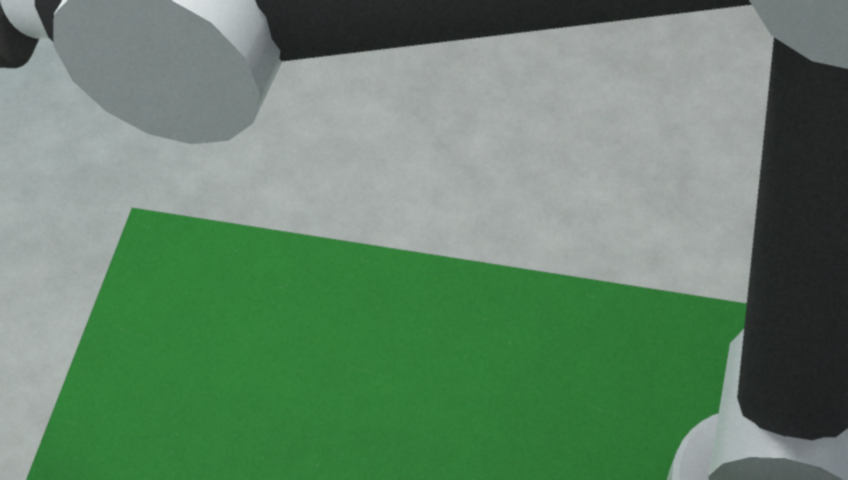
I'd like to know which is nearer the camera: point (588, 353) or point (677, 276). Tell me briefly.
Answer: Point (588, 353).
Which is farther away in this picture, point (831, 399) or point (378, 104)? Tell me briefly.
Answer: Looks like point (378, 104).
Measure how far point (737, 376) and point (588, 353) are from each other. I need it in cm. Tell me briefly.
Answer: Around 18.3 centimetres, point to point.
